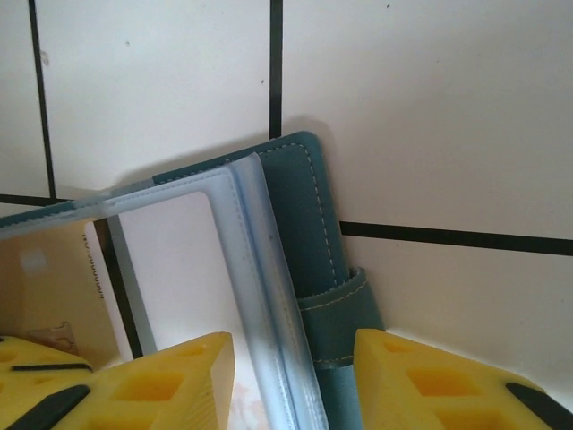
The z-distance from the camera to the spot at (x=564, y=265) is 8 cm.
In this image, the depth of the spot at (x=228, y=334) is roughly 9 cm.
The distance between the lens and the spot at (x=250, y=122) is 11 cm.
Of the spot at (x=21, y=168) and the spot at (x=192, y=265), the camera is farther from the spot at (x=21, y=168).
